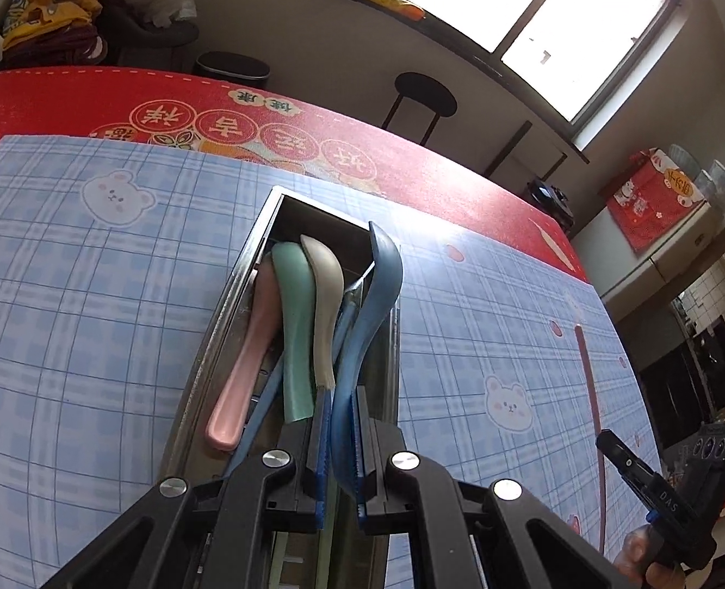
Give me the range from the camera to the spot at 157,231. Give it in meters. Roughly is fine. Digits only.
0.19
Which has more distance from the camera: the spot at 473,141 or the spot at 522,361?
spot at 473,141
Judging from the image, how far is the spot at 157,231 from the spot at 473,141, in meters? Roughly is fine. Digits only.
1.43
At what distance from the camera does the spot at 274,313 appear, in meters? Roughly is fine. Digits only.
0.19
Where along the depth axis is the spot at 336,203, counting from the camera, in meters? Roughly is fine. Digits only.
0.30
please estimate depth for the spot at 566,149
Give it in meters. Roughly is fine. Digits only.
1.37
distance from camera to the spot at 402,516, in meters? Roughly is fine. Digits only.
0.07
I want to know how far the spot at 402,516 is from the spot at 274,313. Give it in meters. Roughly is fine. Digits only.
0.14
